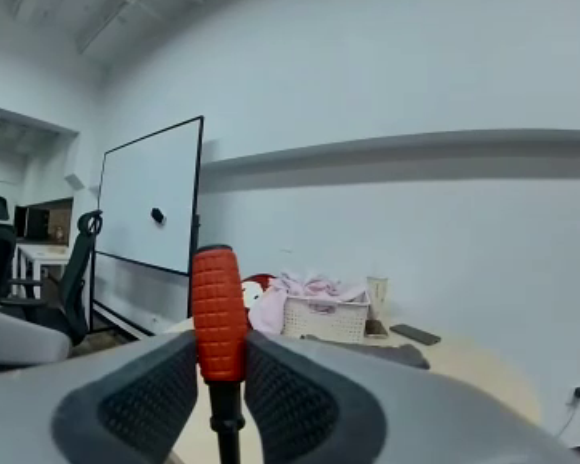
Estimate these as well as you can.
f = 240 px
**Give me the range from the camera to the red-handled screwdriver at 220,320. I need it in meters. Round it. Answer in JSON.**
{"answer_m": 0.1}

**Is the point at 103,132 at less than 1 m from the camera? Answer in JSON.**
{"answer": false}

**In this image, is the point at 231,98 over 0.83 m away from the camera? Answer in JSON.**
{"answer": true}

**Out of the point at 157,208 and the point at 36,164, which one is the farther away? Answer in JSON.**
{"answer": "point at 36,164"}

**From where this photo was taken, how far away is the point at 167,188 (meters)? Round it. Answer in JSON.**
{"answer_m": 1.3}

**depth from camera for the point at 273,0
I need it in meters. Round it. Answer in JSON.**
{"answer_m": 1.2}

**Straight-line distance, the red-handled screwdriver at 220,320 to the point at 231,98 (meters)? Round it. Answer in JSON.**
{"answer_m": 1.5}

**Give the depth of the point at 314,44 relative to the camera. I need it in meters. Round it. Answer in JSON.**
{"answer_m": 1.1}

